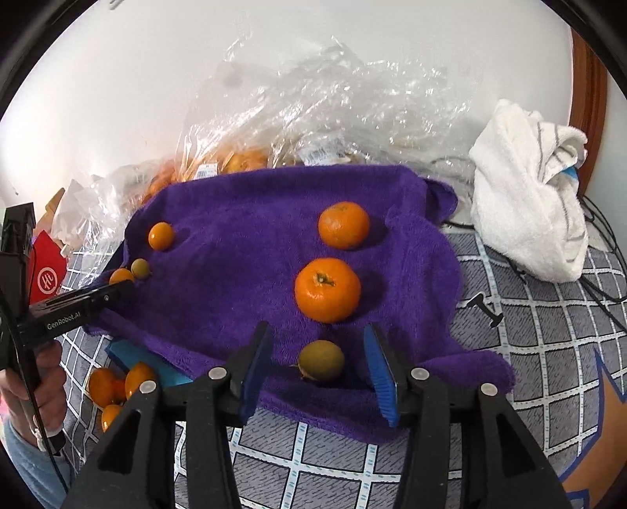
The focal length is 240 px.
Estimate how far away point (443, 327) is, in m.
0.13
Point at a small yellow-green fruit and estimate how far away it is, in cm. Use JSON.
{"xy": [321, 360], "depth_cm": 12.2}
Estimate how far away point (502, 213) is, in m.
0.15
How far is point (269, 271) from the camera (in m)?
0.20
